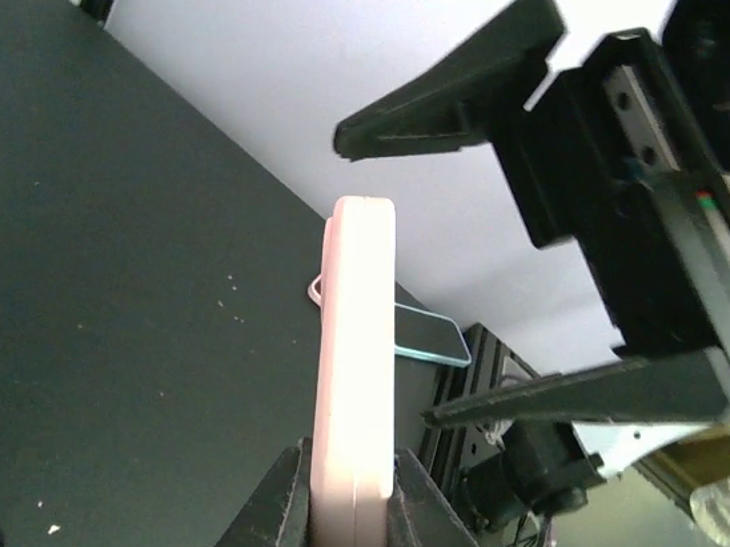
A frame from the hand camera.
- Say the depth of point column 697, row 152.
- around 0.158 m
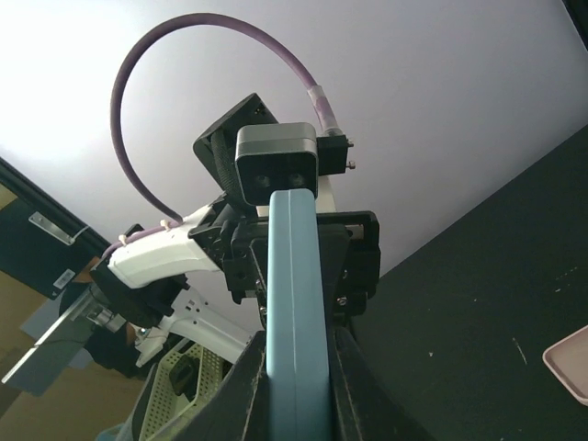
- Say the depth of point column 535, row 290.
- around 0.514 m
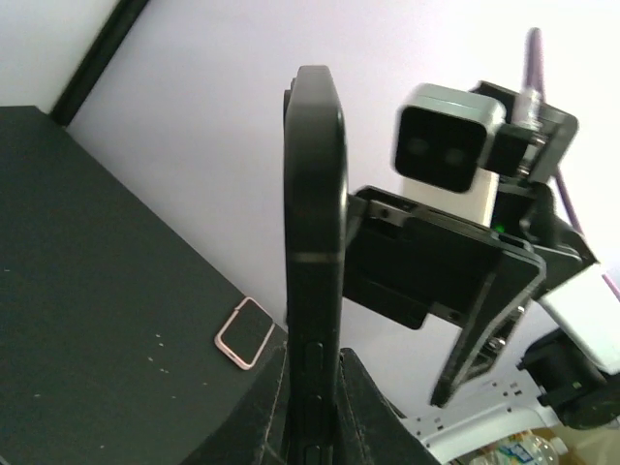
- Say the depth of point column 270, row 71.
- around 0.657 m
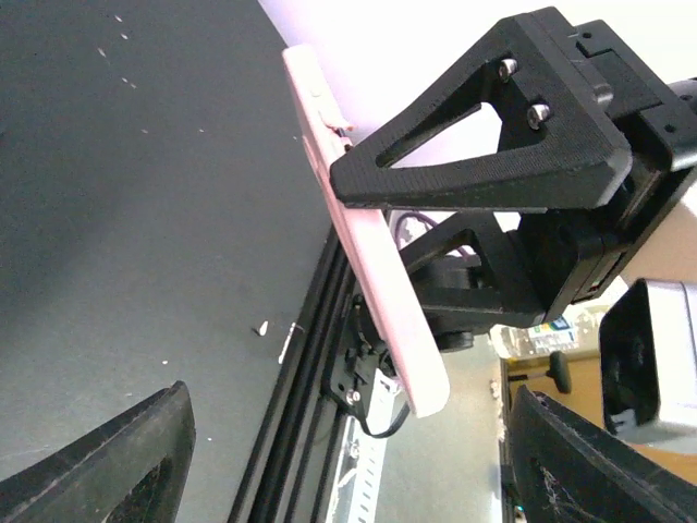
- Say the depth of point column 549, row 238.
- around 0.169 m
